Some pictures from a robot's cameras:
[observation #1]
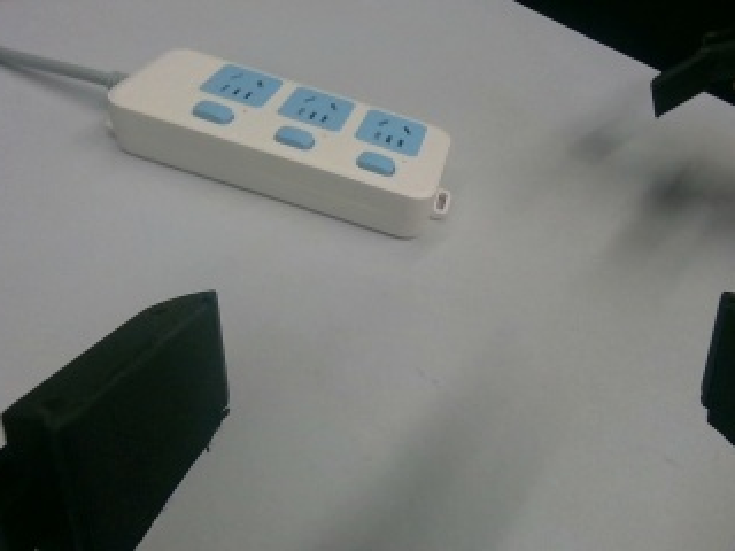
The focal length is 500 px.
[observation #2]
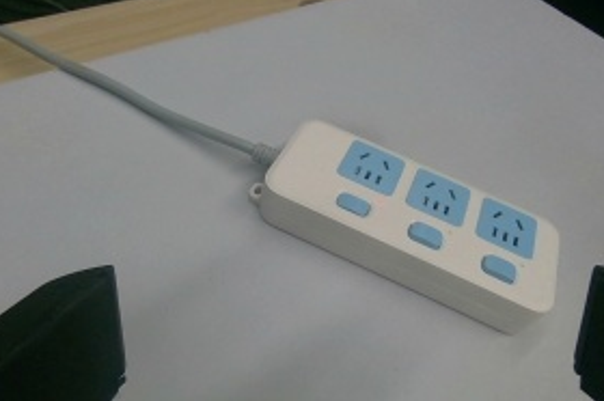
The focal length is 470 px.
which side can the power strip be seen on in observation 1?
left
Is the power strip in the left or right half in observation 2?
right
